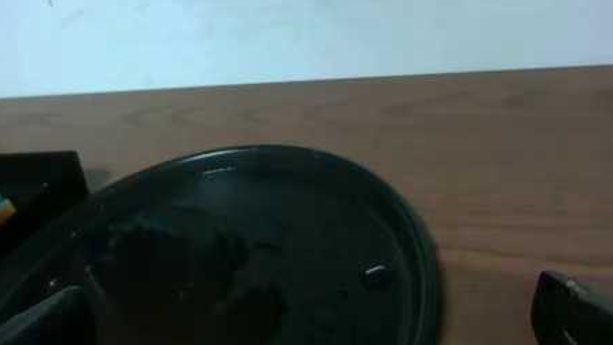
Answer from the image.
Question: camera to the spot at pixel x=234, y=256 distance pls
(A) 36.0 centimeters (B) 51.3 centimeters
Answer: A

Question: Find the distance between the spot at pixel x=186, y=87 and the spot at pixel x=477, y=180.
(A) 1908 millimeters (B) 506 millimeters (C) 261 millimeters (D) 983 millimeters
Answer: B

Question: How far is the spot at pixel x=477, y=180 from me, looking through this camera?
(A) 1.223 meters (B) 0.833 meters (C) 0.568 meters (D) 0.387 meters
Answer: D

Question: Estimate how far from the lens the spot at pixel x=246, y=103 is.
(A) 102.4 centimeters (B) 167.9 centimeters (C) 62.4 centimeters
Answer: C

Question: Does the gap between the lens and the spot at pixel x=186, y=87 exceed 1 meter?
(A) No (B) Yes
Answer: A

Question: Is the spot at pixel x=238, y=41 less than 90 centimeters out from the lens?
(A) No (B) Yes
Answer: B

